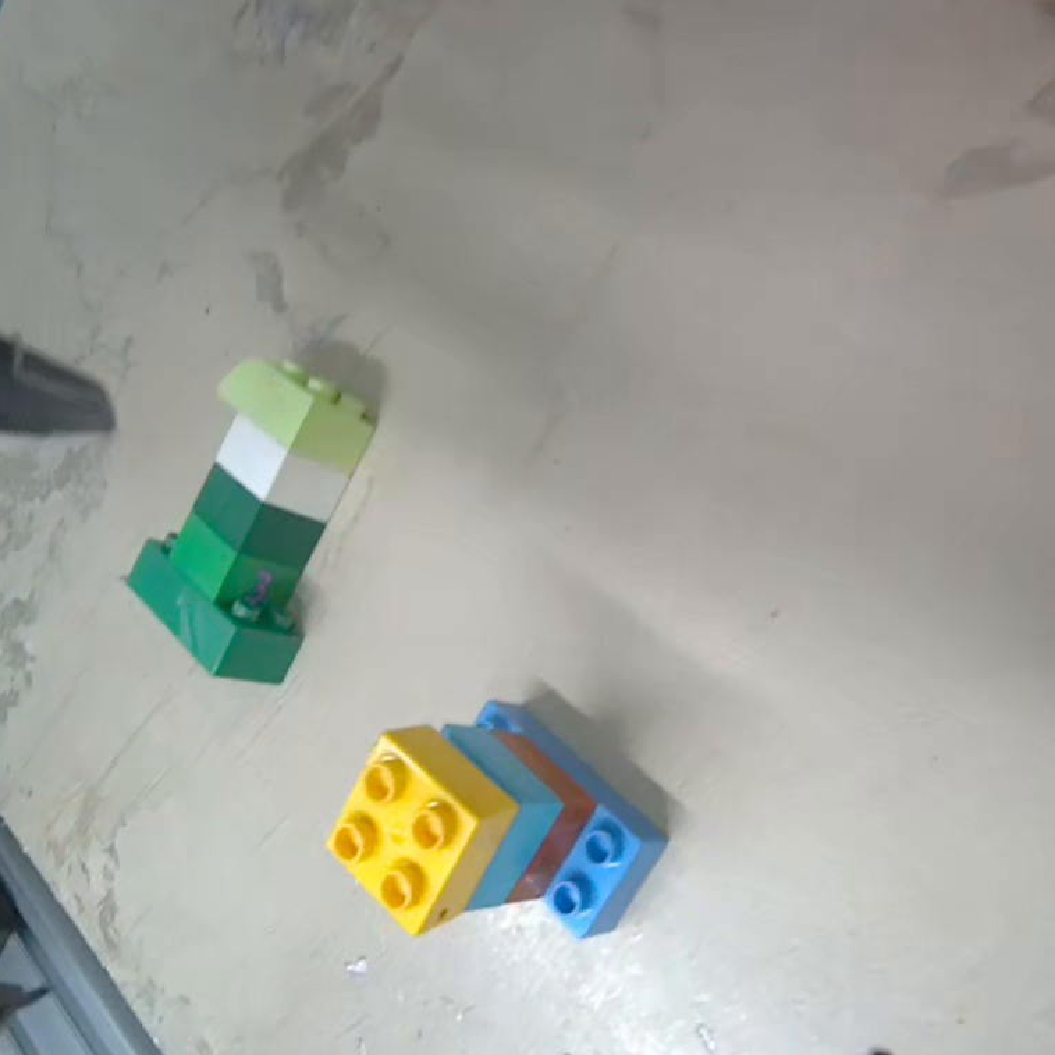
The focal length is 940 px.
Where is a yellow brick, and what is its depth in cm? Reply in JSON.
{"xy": [425, 817], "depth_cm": 21.5}
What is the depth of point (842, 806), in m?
0.246
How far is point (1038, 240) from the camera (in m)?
0.244
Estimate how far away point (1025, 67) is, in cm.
25.3
